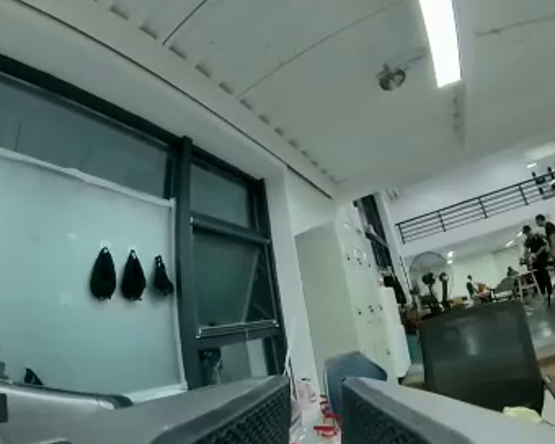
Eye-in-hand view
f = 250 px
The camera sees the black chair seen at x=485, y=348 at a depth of 69 cm.
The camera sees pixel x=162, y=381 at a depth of 120 cm.
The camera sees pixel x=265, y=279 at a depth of 222 cm.
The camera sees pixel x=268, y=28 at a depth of 153 cm.
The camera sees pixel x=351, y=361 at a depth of 134 cm.
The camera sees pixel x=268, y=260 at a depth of 229 cm.
